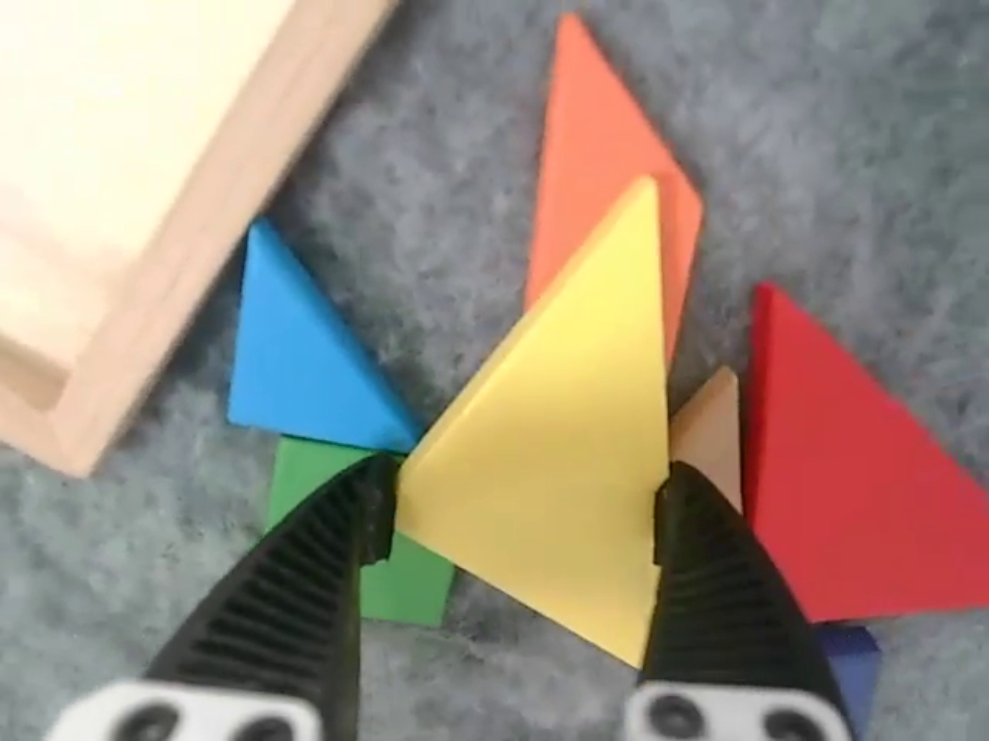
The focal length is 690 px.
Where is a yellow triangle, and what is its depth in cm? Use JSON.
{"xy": [580, 372], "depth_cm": 10.8}
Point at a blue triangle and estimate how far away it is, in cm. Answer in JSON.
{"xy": [302, 363], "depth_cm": 11.3}
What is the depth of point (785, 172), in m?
0.115
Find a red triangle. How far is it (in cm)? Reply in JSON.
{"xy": [850, 465], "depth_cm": 12.2}
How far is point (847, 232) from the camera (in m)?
0.119
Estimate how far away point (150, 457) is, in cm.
12.7
